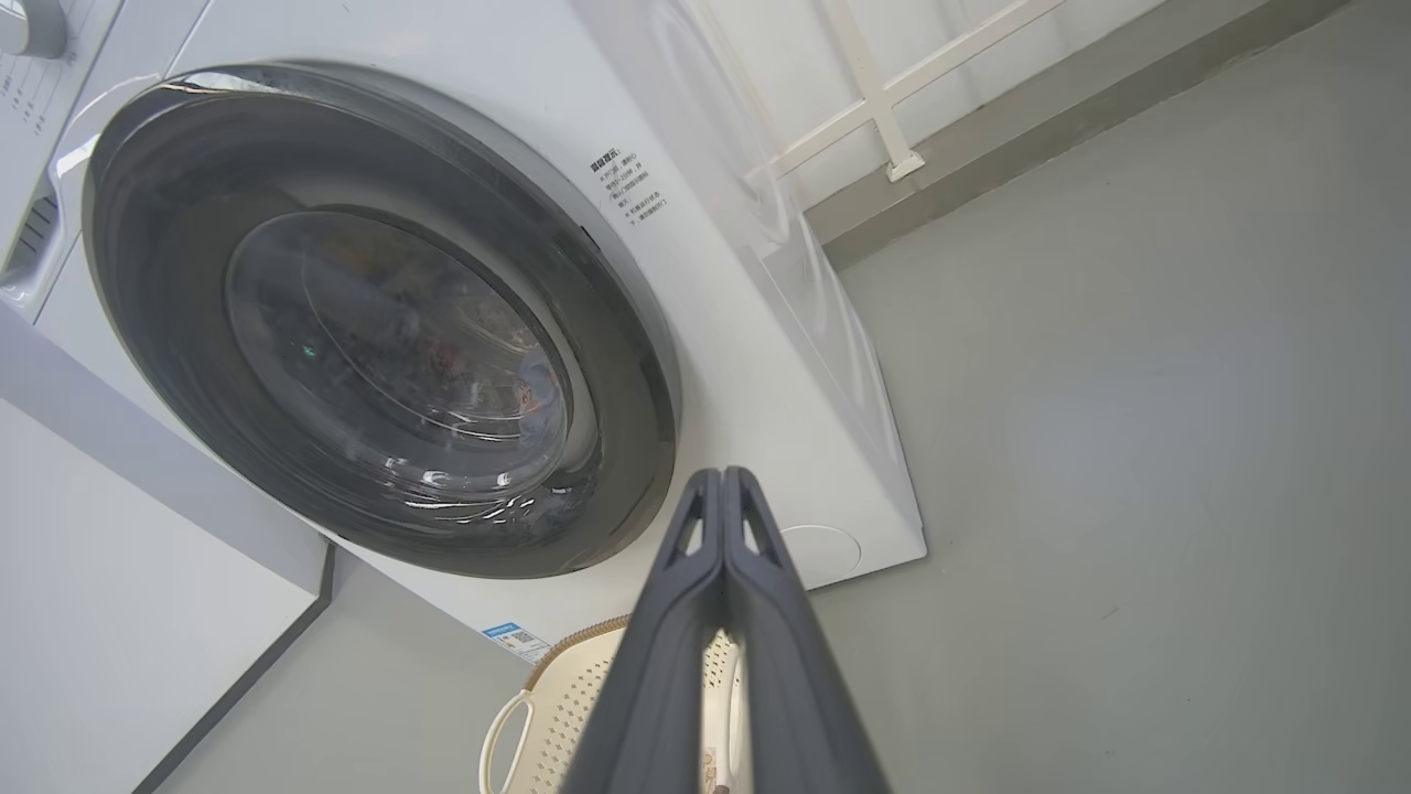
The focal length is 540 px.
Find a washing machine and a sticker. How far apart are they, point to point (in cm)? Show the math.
Washing machine: at (467, 169), depth ~ 29.1 cm
Sticker: at (624, 178), depth ~ 32.6 cm
Gap across the image ~ 8.1 cm
Depth gap = 32.6 - 29.1 = 3.5 cm
Straight-line distance = sqrt(gap across the image**2 + depth gap**2) = sqrt(8.1**2 + 3.5**2) = 8.8 cm
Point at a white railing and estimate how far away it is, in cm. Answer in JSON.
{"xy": [884, 92], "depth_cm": 89.6}
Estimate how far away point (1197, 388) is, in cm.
47.2
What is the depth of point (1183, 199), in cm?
66.4
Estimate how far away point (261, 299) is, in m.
0.424
